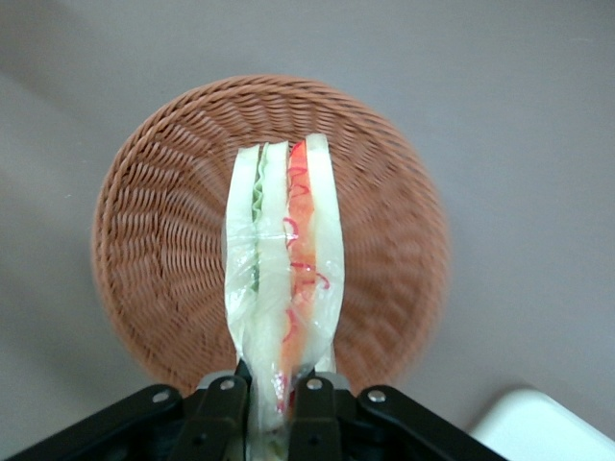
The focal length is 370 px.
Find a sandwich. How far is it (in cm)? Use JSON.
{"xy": [280, 269], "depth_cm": 14.0}
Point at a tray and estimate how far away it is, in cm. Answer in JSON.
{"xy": [547, 432], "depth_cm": 36.1}
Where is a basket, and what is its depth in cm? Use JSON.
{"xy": [164, 230], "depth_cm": 34.9}
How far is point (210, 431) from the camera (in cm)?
8.8
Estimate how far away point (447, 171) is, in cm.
33.5
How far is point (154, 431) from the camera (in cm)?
10.2
